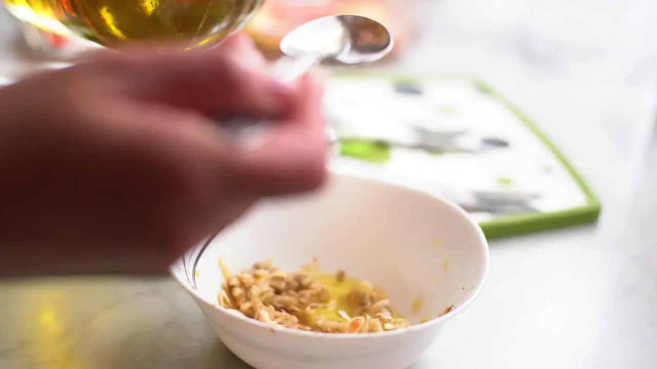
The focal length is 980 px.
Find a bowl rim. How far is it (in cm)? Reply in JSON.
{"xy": [369, 334], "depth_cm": 34.1}
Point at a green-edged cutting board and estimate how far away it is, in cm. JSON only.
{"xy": [458, 149], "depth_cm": 53.5}
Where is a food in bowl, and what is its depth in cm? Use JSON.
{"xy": [308, 299], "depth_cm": 40.5}
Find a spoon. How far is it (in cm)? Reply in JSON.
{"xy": [320, 49], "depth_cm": 41.8}
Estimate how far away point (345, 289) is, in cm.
42.5
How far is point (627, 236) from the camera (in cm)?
47.7
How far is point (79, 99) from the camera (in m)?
0.277
